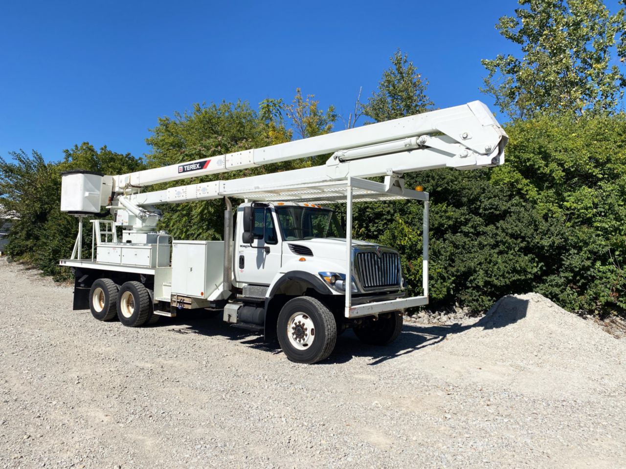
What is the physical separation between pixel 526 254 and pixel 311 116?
18.8 meters

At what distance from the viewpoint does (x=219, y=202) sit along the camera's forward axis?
13516mm

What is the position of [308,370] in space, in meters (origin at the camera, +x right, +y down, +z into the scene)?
(-0.07, 1.94, 6.73)

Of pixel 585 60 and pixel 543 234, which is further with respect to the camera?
pixel 585 60

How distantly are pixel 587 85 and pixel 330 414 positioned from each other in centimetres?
2162

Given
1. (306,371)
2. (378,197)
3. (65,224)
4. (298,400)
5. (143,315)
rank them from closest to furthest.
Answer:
1. (298,400)
2. (306,371)
3. (378,197)
4. (143,315)
5. (65,224)

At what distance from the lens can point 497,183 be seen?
1338 centimetres

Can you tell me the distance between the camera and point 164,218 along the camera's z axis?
13.8 metres

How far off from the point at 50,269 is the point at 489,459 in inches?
834

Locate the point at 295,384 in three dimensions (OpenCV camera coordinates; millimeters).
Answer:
(-229, 1932, 6059)

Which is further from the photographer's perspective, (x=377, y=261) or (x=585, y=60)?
(x=585, y=60)

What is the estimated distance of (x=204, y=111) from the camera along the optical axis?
30797 mm

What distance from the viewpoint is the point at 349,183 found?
21.8ft

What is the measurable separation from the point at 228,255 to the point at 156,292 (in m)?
2.19

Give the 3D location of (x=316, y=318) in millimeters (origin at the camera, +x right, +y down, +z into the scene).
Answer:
(53, 1229, 6871)

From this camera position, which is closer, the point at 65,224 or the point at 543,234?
the point at 543,234

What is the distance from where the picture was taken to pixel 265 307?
7496mm

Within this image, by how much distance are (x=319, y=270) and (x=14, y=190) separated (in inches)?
1024

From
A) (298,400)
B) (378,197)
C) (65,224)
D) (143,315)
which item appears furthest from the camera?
(65,224)

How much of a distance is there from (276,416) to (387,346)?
3849 mm

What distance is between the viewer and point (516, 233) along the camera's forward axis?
1132 centimetres

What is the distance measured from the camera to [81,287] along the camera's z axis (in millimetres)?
11664

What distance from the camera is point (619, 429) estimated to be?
4820 millimetres
